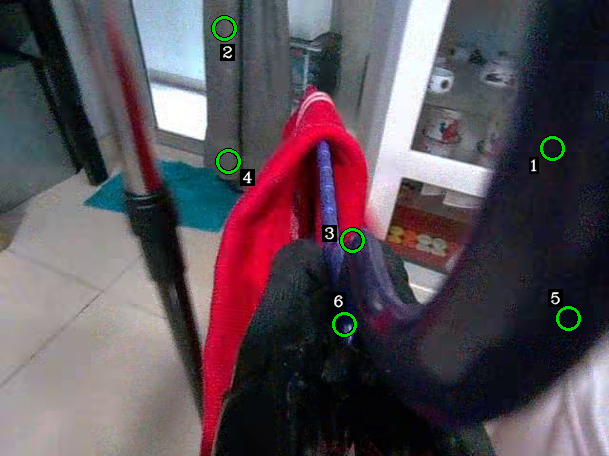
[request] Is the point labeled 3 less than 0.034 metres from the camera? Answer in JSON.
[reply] {"value": false}
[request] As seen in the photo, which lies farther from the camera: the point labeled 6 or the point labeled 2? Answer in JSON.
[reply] {"value": "point labeled 2"}
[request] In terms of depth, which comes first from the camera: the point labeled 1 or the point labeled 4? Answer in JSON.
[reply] {"value": "point labeled 1"}
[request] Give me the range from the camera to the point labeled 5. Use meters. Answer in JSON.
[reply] {"value_m": 0.047}
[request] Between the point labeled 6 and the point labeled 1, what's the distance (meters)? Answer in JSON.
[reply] {"value_m": 0.043}
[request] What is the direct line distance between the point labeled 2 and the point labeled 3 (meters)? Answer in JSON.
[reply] {"value_m": 1.032}
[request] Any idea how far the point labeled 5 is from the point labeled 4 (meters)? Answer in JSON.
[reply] {"value_m": 1.171}
